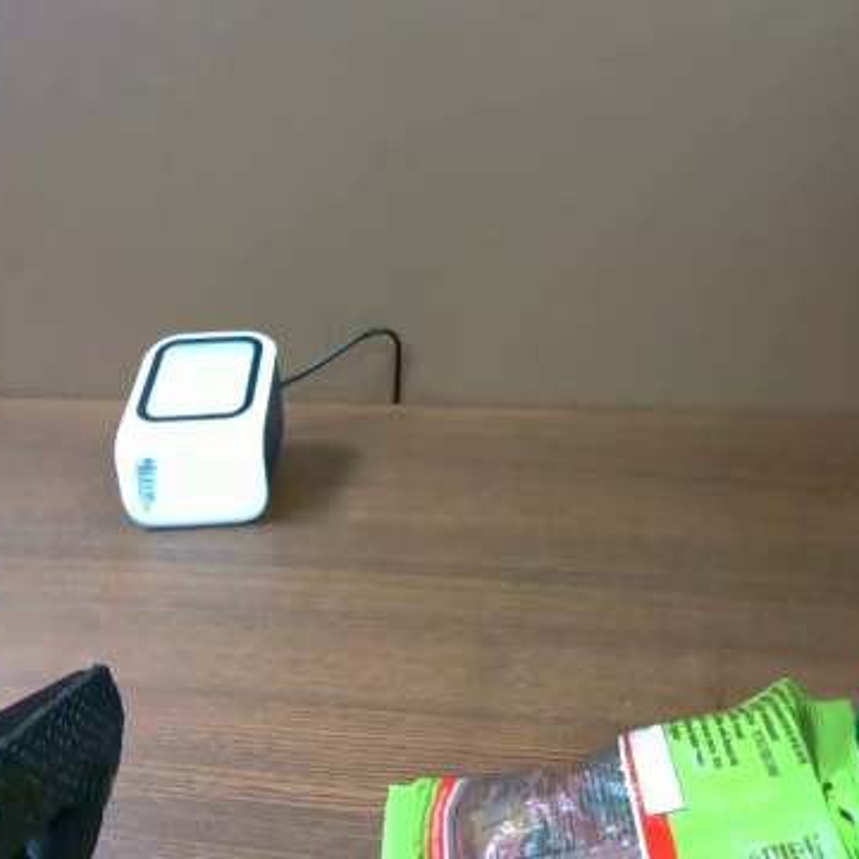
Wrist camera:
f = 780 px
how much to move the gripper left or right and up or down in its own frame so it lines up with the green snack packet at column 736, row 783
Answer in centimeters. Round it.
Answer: Right: 7 centimeters; down: 12 centimeters
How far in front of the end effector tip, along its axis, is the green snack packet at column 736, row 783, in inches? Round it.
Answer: 4 inches
